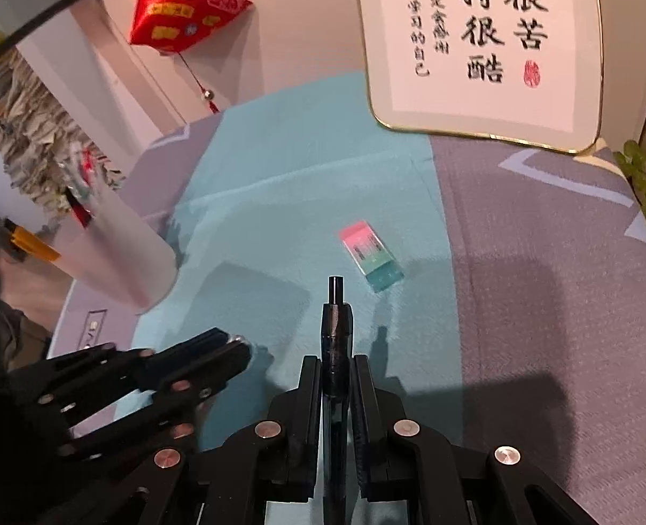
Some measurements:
- Depth order question: does point (360,339) come after point (116,444) going away from the camera?
(A) No
(B) Yes
- (B) Yes
- Can you measure point (461,58) to point (476,238)?
(A) 26 cm
(B) 14 cm
- (B) 14 cm
- How long would a straight line from point (116,444) to point (442,219) be?
(A) 21 cm
(B) 42 cm
(C) 82 cm
(D) 161 cm
- (A) 21 cm
- How much distance lies between point (359,205) and point (568,463), point to point?
(A) 21 cm
(B) 13 cm
(C) 8 cm
- (A) 21 cm
